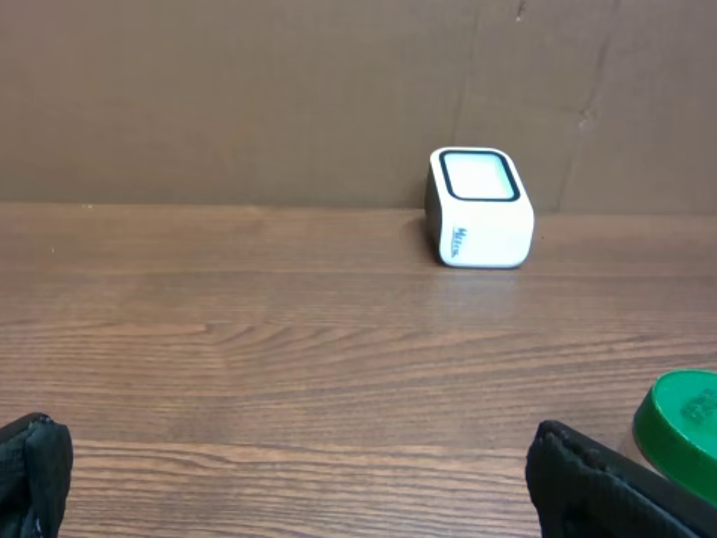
Would you say the ridged green plastic lid sits to the right of the claw? (Y/N)
=> Y.
Is the white barcode scanner within 600 millimetres of the gripper's fingertips in a straight line? (Y/N)
=> Y.
Would carrying the white barcode scanner to the ridged green plastic lid move it farther from the camera or closer to the camera?
=> closer
To put the white barcode scanner at the ridged green plastic lid, which way in the frame must it move? Answer with up or down.
=> down
